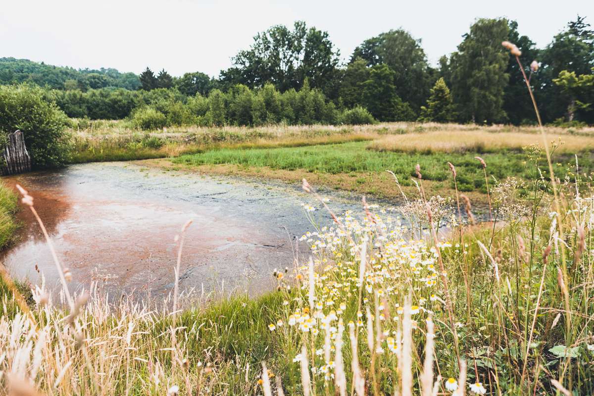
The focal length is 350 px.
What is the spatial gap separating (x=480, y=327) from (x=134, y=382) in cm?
203

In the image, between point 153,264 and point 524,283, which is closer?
point 524,283

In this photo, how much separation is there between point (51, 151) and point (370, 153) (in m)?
11.4

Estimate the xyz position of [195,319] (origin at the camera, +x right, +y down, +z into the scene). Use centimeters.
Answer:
(-81, 96, 279)

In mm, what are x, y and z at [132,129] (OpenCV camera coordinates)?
(-11599, -4846, 24719)

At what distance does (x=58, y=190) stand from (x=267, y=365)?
8.20m

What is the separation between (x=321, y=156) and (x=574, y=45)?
4802 centimetres

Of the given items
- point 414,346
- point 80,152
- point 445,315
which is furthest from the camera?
point 80,152

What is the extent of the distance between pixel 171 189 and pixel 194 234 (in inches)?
149

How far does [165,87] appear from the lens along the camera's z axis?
228ft

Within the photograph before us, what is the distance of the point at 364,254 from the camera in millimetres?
931

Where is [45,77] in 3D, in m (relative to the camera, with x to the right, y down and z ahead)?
(-46.20, -22.08, 64.31)

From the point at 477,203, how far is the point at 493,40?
4605 centimetres

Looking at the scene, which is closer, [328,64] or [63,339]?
[63,339]

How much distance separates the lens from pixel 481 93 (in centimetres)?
4391

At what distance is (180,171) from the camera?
11750 mm

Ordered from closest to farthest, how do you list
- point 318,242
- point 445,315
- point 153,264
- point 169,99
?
point 445,315
point 318,242
point 153,264
point 169,99

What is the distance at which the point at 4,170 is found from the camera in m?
10.3

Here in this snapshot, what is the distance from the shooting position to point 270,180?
32.6 feet

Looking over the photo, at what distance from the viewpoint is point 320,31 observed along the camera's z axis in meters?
55.1

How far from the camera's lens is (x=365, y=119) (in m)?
37.0

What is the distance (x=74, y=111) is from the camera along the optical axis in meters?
45.3

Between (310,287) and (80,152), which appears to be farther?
(80,152)
